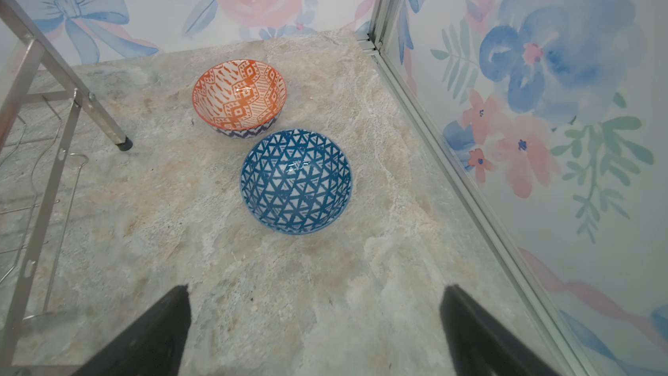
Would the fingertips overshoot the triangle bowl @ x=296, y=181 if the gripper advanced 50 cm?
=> yes
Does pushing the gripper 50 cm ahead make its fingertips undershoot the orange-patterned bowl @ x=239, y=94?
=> no
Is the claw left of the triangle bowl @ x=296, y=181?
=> no
